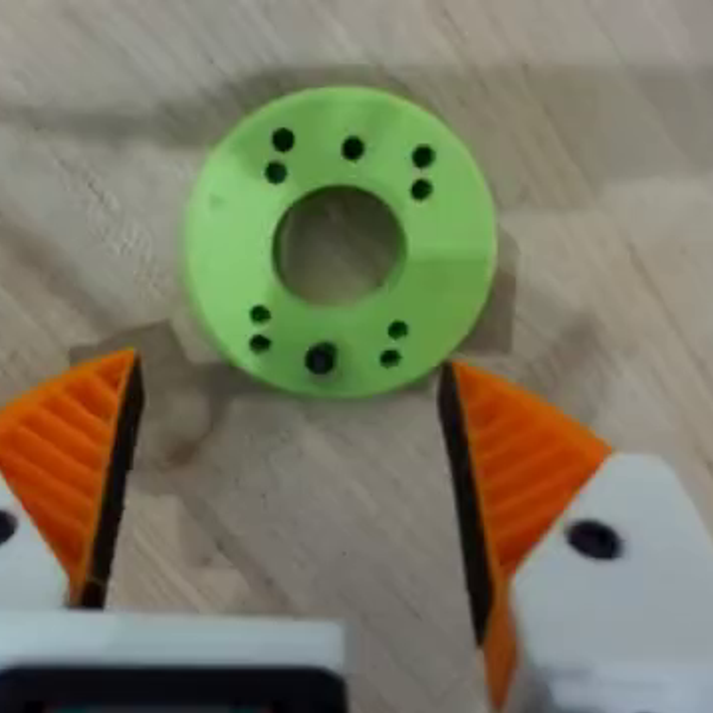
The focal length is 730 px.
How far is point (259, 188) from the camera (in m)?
0.202
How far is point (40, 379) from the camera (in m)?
0.236
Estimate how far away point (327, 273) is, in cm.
22.6
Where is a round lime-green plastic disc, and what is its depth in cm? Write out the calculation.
Location: (271, 329)
Edge pixels: (186, 241), (494, 241)
Size in the image = 494 - 186 = 308 px
Actual size ≈ 8.7 cm
Depth = focal length * actual size / size in the image = 730 * 8.7 / 308 = 20.6 cm
